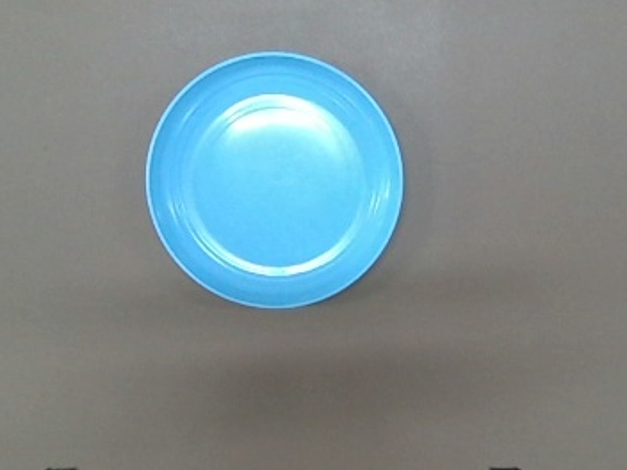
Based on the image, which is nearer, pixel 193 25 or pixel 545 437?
pixel 193 25

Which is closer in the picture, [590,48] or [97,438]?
[590,48]

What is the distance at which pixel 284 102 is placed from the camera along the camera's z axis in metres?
0.539

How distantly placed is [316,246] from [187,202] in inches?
4.22

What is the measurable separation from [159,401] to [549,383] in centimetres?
32.6

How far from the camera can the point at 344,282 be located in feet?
1.781

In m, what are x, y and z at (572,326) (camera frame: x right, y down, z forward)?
(0.214, 0.076, 0.566)

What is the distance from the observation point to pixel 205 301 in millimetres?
568

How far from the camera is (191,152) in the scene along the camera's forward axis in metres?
0.542

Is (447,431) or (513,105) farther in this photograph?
(447,431)

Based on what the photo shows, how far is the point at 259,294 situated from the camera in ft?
1.802

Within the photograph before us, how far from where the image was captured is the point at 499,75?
0.538 m

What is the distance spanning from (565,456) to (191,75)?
442 millimetres

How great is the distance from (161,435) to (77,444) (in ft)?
0.235

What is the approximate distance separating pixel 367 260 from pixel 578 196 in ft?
0.586

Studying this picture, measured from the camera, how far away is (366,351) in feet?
1.875

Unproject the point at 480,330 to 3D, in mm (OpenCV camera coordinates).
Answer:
(137, 78, 567)

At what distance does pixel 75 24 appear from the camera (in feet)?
1.769

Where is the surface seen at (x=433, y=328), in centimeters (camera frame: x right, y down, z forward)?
(9.9, 7.7, 56.7)

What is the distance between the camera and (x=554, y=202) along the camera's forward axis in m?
0.551

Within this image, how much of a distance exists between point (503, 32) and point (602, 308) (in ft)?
0.784
